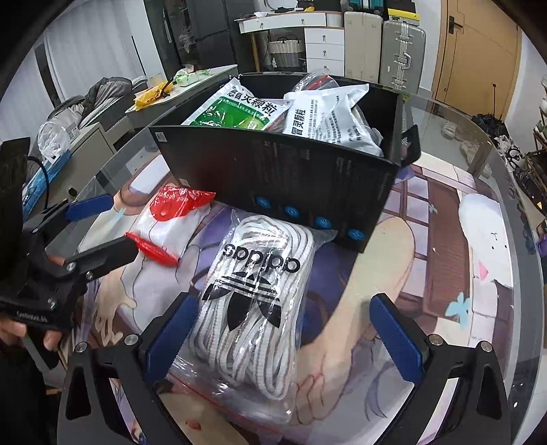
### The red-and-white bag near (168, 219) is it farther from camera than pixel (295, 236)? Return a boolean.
true

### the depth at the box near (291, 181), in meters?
0.112 meters

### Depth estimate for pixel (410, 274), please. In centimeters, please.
12.3 centimeters

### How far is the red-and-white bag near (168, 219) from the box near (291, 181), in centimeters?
9.4 centimeters

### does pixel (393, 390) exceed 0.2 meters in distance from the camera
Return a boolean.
false

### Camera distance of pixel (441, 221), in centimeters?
14.2 centimeters

